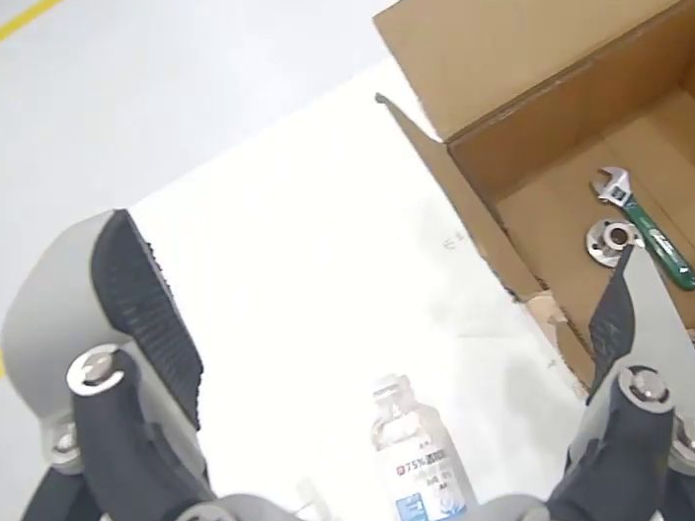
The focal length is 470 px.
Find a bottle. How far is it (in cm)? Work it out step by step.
Position in the image: (424, 477)
Edges: (378, 463), (449, 434)
Span in the image = √((449 - 378)² + (463 - 434)²) = 77 px
Actual span ≈ 7.1 cm
Distance from the camera = focal length · actual span / span in the image = 470 · 7.1 / 77 = 43.3 cm
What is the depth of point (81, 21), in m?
1.871
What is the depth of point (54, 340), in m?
0.091
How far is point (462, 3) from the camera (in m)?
0.389
